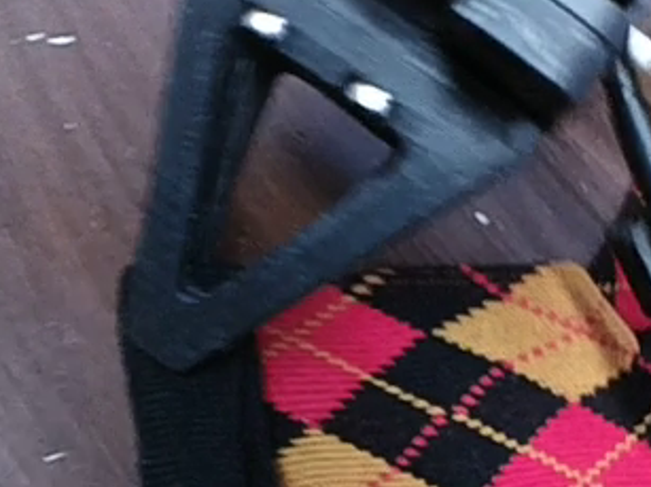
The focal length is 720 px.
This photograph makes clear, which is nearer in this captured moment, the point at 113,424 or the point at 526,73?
the point at 526,73

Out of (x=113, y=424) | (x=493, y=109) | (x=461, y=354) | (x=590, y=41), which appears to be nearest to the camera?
(x=590, y=41)

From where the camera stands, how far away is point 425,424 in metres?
0.149

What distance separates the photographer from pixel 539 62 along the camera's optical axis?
3.22 inches

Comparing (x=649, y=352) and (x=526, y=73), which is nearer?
(x=526, y=73)

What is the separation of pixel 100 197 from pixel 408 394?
0.081 meters

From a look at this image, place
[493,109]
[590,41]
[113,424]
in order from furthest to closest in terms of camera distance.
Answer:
[113,424] > [493,109] > [590,41]

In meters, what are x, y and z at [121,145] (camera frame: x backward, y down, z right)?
(-0.168, -0.024, -0.049)

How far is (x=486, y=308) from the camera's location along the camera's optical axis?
0.162 metres

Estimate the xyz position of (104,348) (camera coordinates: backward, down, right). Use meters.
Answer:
(-0.141, 0.021, -0.045)

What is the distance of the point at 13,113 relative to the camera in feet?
0.532

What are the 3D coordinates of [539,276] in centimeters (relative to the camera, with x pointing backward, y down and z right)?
(-16.6, 0.8, 5.1)

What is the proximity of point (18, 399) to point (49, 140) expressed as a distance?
6.3 cm

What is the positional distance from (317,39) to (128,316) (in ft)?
0.205

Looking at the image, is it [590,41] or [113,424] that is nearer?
[590,41]

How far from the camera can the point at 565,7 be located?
0.081 m

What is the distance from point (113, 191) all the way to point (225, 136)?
43mm

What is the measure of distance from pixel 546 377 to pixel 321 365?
5.3 cm

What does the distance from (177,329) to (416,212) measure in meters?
0.050

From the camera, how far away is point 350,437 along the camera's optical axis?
141 mm

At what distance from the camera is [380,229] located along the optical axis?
0.374 feet

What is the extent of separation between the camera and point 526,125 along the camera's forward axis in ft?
0.338

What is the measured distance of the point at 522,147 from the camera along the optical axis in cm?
10.4
